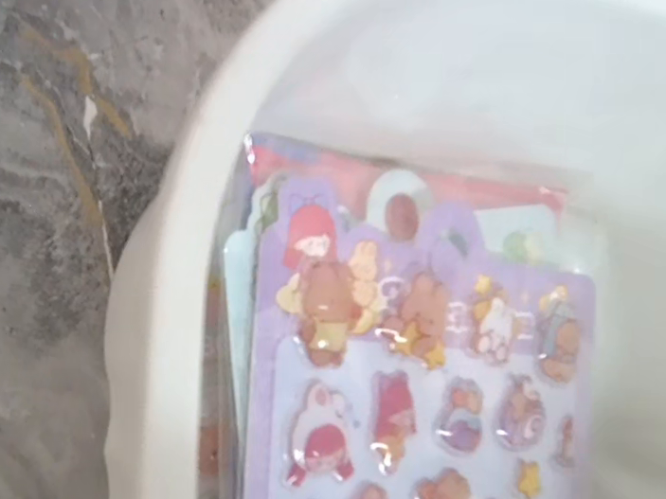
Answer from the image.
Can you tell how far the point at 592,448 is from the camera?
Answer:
Somewhere near 6.7 inches.
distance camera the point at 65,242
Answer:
Estimated at 4.6 inches.
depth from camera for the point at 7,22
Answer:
Around 4.6 inches.
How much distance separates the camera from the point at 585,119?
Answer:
It's about 5.5 inches away.
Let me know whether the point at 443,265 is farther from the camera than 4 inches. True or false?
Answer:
True.
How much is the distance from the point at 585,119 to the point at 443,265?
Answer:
They're about 1.4 inches apart.
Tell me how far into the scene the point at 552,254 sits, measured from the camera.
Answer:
The point at 552,254 sits about 6.5 inches away.
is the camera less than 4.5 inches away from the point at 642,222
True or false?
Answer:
False.
